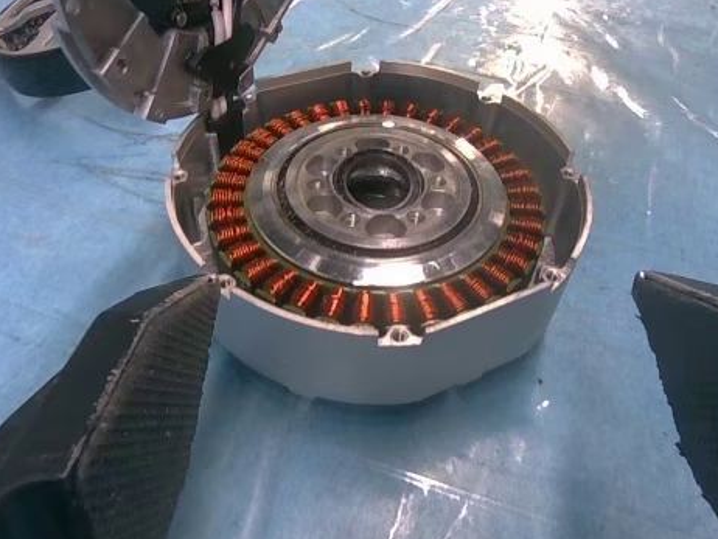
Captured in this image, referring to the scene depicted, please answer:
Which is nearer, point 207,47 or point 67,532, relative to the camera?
point 67,532

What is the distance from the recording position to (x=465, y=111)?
0.162 m

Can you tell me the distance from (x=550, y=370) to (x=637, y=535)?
37 millimetres

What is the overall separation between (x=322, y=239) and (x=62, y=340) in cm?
6.6

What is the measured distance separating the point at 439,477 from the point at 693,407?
0.053 metres

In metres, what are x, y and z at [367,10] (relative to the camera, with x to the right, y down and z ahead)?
(0.004, -0.113, 0.261)

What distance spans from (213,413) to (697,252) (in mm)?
134

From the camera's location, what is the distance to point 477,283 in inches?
4.82

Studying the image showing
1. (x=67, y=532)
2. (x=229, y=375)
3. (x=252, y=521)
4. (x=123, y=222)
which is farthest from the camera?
(x=123, y=222)

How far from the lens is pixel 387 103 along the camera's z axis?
164 mm

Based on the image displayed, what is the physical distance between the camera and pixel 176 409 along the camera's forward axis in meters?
0.085

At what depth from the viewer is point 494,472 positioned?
124 millimetres

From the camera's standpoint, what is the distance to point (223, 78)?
0.463 feet

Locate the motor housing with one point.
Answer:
[389, 224]

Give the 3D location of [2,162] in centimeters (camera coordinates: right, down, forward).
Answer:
(-10.8, -3.2, 18.3)

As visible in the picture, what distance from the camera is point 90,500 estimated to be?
0.061 metres

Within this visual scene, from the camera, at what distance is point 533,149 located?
0.151 metres

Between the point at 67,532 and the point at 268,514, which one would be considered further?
the point at 268,514
